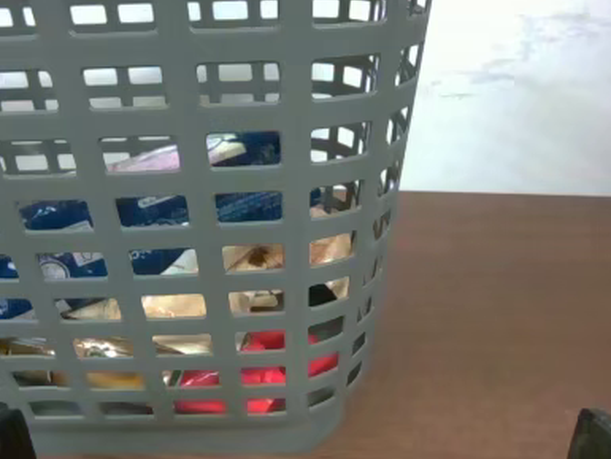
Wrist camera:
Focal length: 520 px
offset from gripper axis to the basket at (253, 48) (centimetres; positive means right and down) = -1.7, -6.1
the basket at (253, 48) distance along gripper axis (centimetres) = 9.5
